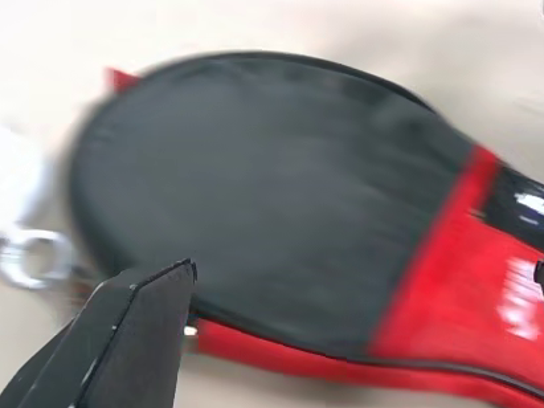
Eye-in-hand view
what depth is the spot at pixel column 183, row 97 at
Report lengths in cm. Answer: 25.2
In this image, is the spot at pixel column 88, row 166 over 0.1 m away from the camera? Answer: yep
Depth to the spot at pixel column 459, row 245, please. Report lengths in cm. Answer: 20.8
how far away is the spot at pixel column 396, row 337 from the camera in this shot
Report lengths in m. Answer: 0.172
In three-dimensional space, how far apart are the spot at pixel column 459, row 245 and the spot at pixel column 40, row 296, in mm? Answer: 159
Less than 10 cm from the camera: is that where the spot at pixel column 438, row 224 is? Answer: nope
